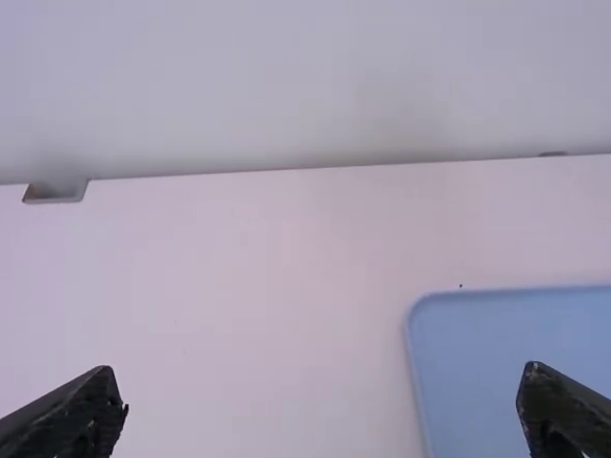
Input: Guess how far point (138, 14) is from the lens. Measure in centimetres. Leave out the unit.
Output: 34.5
Input: Using depth, how far is point (514, 344) from point (514, 184), in centimetres? Leave out the unit.
Output: 19.4
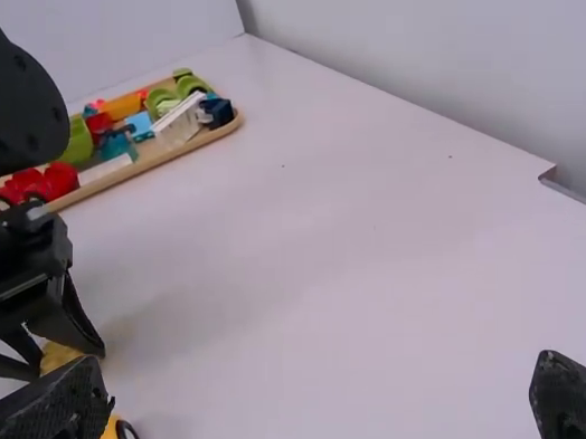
Input: Guess how far point (52, 92) is from the lens. Measure in centimetres. Leave out the unit.
Output: 21.8
Input: Using depth, how far is point (52, 92) from point (128, 162), in centimetres? Leave out the unit.
Output: 33.1
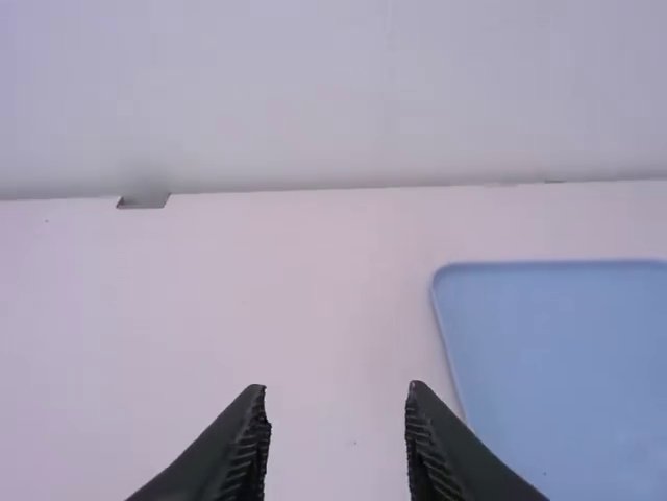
Input: Guess how far point (354, 392) is from the lens. Measure in centimetres. Leave out the unit.
Output: 32.8
Input: Using depth, how far is point (92, 448) from point (354, 392), in centimetres? Leave out the unit.
Output: 19.9
